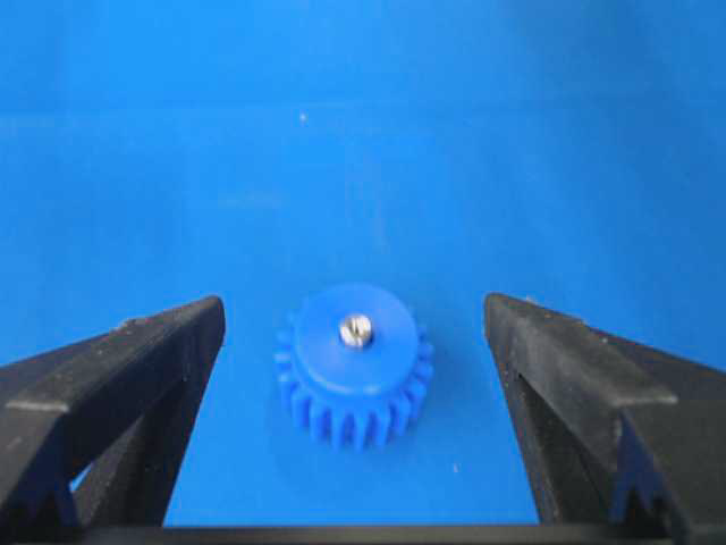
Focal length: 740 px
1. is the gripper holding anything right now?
No, the jaws are open and empty.
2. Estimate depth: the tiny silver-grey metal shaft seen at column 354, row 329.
The tiny silver-grey metal shaft seen at column 354, row 329 is at a depth of 282 millimeters.
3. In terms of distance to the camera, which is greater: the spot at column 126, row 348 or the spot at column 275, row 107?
Comparing how far the spot at column 126, row 348 and the spot at column 275, row 107 are from the camera, the farther is the spot at column 275, row 107.
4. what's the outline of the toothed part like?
It's round, with teeth all around the edge and a smooth circular top.
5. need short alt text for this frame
Blue gear between open black gripper jaws
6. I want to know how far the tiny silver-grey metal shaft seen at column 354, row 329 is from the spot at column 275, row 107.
The straight-line distance between the tiny silver-grey metal shaft seen at column 354, row 329 and the spot at column 275, row 107 is 167 millimeters.
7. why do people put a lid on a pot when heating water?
It traps heat and steam, so the water boils faster and uses less energy.
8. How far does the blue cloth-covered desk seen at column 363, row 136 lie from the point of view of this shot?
The camera is separated from the blue cloth-covered desk seen at column 363, row 136 by 391 millimeters.
